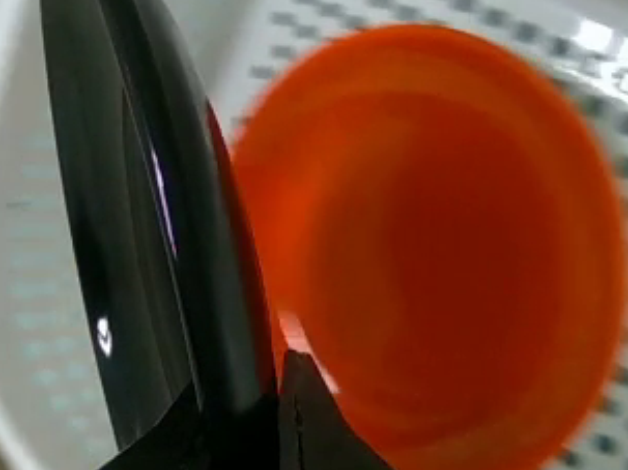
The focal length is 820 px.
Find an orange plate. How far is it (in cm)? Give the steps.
Location: (434, 199)
Opposite edges: (270, 89), (600, 391)
Span in the image = √((600 − 270)² + (391 − 89)²) = 447 px
Physical span ≈ 14.1 cm
Depth = focal length × physical span / span in the image = 820 × 14.1 / 447 = 25.9 cm
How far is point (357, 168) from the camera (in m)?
0.271
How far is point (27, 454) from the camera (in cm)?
28.2
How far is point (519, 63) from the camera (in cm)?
22.4
